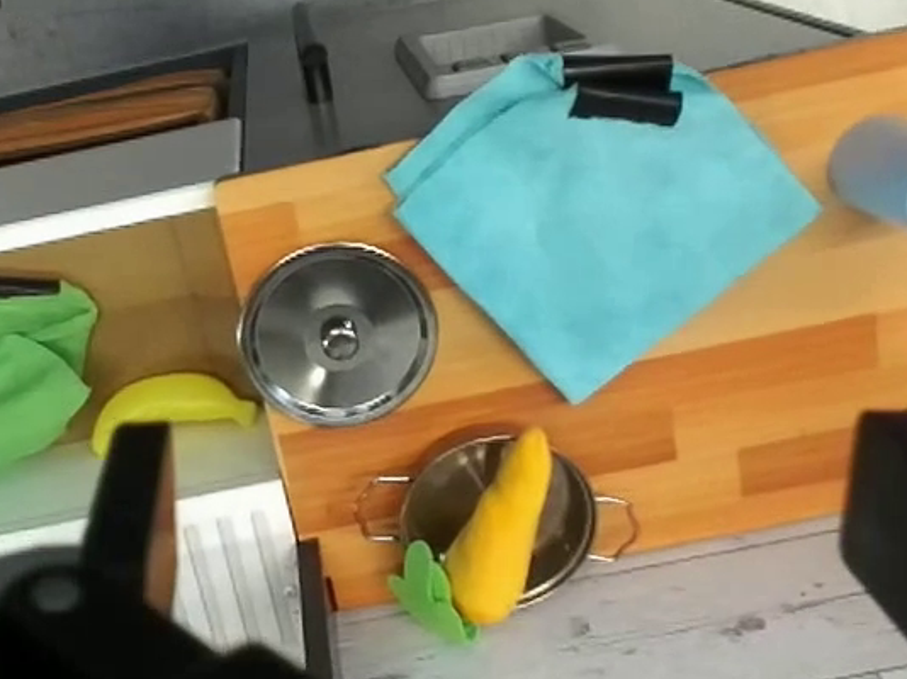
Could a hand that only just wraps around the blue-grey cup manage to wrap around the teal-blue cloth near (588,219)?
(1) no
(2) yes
(1)
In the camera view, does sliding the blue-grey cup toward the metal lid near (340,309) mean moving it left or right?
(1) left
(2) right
(1)
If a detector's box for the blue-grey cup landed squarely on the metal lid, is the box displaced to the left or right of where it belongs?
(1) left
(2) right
(1)
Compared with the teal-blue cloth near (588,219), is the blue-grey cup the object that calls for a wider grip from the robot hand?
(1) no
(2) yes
(1)
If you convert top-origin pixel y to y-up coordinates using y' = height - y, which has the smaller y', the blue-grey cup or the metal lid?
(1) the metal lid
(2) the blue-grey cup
(1)
